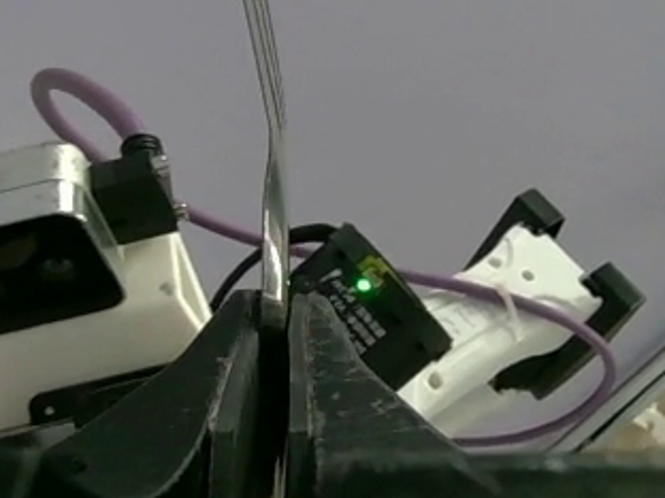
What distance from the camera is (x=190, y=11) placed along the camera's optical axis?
2.619 ft

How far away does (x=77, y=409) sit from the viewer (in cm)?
20.8

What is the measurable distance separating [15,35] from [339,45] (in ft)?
1.037

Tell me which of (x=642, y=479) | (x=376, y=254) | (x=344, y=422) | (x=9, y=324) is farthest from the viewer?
(x=376, y=254)

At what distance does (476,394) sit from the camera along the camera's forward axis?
1.662ft

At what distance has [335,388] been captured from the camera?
97 mm

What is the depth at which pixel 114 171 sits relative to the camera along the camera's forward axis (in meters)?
0.206

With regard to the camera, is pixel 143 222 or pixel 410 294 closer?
pixel 143 222

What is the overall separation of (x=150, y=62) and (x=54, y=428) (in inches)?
25.65

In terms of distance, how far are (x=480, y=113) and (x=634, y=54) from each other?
0.158 meters

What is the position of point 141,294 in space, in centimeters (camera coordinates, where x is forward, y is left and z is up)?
(21.2, 4.9, -1.2)

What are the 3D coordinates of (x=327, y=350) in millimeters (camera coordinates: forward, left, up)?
(112, 1, -13)

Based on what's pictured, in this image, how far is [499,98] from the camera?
809 mm

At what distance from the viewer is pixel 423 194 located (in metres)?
0.827

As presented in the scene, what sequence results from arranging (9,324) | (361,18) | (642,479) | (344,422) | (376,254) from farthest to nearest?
(361,18)
(376,254)
(9,324)
(344,422)
(642,479)

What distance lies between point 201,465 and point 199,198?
77.2 centimetres

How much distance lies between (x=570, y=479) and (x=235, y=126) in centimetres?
80.8

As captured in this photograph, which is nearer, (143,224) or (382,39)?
(143,224)

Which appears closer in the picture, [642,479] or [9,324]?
[642,479]

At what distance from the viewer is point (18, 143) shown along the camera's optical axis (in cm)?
81.7

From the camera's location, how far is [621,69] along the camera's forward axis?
2.649ft

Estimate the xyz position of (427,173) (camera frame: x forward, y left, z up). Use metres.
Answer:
(0.822, -0.092, 0.075)

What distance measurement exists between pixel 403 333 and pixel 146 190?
0.359 ft
